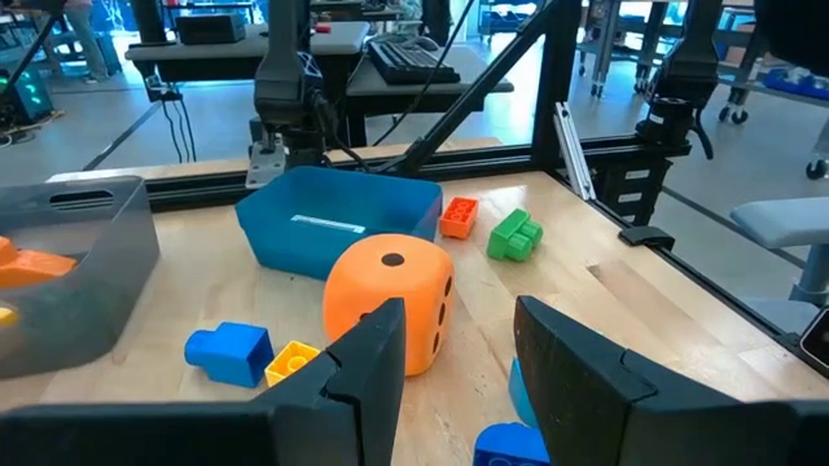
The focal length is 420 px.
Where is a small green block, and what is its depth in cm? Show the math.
Position in the image: (516, 234)
Endpoints: (499, 225), (529, 255)
Apparent size = √((529 - 499)² + (255 - 225)²) = 42 px
Actual size ≈ 4.4 cm
Depth = focal length · actual size / apparent size = 420 · 4.4 / 42 = 44.0 cm
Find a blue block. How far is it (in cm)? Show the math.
Position in the image: (231, 350)
Endpoints: (223, 382), (235, 324)
Apparent size = √((235 - 223)² + (382 - 324)²) = 59 px
Actual size ≈ 4.2 cm
Depth = focal length · actual size / apparent size = 420 · 4.2 / 59 = 29.9 cm
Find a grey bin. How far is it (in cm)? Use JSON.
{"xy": [82, 220], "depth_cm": 44.2}
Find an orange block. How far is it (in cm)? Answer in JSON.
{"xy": [456, 224], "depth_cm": 47.7}
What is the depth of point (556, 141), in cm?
63.6
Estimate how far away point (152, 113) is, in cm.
377.7
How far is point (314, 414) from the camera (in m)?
0.043
